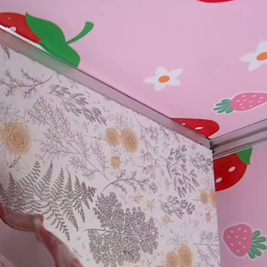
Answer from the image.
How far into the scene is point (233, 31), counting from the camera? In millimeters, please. 544
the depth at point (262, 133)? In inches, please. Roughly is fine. 31
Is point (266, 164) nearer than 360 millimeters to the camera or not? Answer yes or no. no
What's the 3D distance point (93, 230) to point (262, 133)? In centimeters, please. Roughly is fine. 45
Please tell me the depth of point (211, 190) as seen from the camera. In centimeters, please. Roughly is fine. 74
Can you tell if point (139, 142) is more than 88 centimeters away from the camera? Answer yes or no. no
